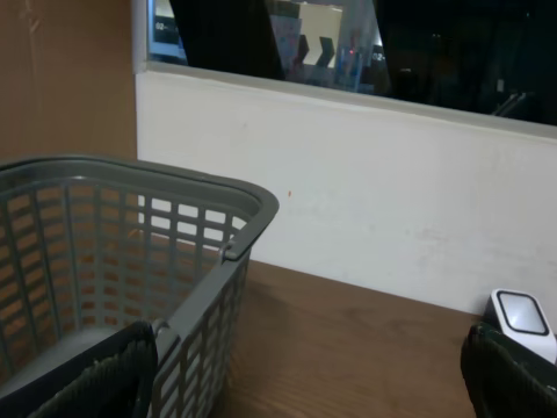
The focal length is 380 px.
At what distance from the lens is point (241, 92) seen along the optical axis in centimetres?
73.7

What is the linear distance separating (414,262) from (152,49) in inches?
27.32

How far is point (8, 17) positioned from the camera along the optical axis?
523mm

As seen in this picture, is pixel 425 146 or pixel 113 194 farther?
pixel 425 146

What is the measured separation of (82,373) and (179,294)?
43.8cm

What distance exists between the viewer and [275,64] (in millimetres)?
736

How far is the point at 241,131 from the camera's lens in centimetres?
76.1

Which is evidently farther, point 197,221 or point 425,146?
point 425,146

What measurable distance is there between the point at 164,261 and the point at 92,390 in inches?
17.13

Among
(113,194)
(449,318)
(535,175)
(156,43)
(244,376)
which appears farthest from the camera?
(156,43)

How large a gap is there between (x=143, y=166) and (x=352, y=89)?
16.79 inches

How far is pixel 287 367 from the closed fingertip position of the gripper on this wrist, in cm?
50.0

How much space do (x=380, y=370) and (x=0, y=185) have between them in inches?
21.23

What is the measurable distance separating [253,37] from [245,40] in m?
0.02

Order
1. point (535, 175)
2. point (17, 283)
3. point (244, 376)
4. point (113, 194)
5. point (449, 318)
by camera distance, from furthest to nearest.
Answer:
point (449, 318)
point (535, 175)
point (244, 376)
point (113, 194)
point (17, 283)

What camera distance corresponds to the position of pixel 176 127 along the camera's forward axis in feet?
2.62

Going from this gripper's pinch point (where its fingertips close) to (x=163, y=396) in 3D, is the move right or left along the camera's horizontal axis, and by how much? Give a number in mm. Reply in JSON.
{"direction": "left", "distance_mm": 81}

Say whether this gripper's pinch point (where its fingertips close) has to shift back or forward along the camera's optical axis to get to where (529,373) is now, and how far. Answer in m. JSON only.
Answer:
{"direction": "back", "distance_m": 0.031}

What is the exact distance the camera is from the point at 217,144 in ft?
2.57

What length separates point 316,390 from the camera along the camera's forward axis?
20.36 inches

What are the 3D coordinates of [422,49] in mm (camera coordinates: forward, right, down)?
(650, 257, -284)

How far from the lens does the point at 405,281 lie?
751 millimetres

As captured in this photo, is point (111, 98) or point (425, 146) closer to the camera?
point (425, 146)

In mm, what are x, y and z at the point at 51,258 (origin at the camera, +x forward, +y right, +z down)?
(476, -274, 60)

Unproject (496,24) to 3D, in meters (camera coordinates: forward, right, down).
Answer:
(0.603, 0.366, -0.310)

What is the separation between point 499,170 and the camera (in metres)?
0.64

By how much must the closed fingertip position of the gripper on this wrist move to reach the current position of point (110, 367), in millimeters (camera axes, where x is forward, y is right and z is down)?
(-13, -41, 0)
